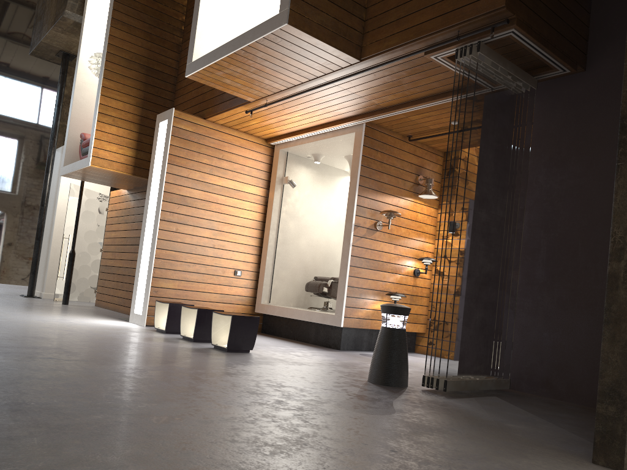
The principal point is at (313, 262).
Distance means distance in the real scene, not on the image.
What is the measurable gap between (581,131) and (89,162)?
6.56 metres

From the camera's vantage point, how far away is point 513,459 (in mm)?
2648

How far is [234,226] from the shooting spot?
8.31 m

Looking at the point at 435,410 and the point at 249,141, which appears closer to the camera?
the point at 435,410

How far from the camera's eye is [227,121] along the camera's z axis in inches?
312

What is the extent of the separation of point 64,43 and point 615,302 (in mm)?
11204

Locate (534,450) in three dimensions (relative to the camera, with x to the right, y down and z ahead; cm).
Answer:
(118, 100, 289)

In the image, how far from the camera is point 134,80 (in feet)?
27.7

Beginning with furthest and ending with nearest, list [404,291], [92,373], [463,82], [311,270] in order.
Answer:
[311,270]
[404,291]
[463,82]
[92,373]

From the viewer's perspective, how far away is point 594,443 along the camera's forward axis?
2.75 metres

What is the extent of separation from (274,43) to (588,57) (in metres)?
2.97

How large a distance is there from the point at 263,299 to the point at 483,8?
532cm

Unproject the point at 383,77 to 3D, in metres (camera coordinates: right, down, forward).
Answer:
(0.74, -1.96, 5.75)

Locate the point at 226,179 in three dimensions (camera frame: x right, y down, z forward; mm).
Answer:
(-1310, -1257, 8199)

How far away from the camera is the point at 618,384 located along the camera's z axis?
2695 millimetres

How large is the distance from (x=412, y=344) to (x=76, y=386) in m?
5.78

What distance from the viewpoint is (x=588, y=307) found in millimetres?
4796

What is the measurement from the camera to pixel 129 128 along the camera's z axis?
843cm

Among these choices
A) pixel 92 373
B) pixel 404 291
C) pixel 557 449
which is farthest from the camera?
pixel 404 291

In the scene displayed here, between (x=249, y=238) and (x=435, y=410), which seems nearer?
(x=435, y=410)

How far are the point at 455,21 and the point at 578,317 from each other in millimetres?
2803

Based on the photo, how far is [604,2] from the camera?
5033 millimetres

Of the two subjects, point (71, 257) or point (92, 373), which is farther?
point (71, 257)
